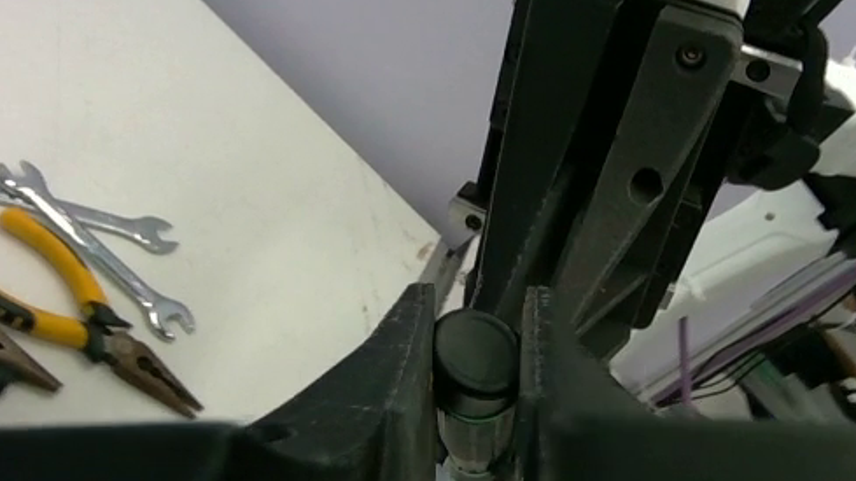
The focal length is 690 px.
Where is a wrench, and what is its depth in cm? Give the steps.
Position in the image: (27, 184)
Endpoints: (20, 175), (169, 318)
Size in pixels = √((169 − 20)² + (318 − 175)²) = 207 px
Real size ≈ 12.5 cm
Distance from the camera = focal length × real size / size in pixels = 690 × 12.5 / 207 = 41.7 cm
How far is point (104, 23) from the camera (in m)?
0.576
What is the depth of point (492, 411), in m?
0.121
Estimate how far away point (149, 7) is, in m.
0.641
